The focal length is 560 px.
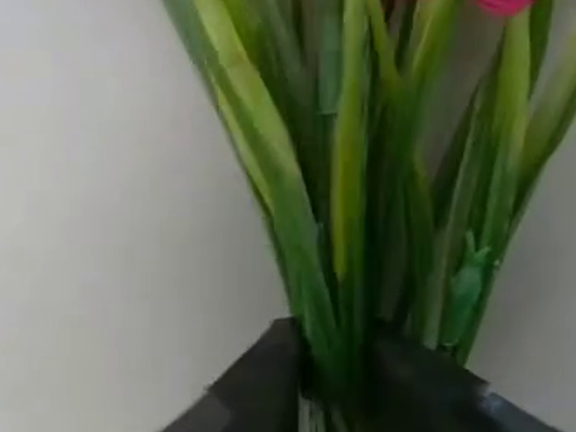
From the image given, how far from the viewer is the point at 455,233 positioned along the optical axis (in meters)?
0.096

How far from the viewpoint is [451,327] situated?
97 mm

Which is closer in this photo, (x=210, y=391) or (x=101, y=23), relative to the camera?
(x=210, y=391)

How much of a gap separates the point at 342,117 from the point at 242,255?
3.4cm

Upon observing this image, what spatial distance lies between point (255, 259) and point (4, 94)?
55 mm

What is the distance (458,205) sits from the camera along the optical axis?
9.6cm

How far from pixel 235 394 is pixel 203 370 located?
41mm

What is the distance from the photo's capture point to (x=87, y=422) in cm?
11.4

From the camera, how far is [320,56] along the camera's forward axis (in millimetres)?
91

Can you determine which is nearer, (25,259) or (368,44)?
(368,44)

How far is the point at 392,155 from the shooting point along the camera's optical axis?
0.302 feet

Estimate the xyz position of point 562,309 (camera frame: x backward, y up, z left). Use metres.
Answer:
(-0.105, -0.018, -0.051)

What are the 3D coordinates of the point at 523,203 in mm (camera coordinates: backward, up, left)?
(-96, 2, -40)

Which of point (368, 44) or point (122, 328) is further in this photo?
point (122, 328)

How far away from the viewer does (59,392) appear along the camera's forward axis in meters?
0.114

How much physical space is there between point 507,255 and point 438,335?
0.067 ft

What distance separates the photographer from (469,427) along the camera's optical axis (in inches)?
2.50

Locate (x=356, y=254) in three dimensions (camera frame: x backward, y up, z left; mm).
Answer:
(-92, -6, -11)

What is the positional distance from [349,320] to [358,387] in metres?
0.013

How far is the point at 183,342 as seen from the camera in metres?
0.110

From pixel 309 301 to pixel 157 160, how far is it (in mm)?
38
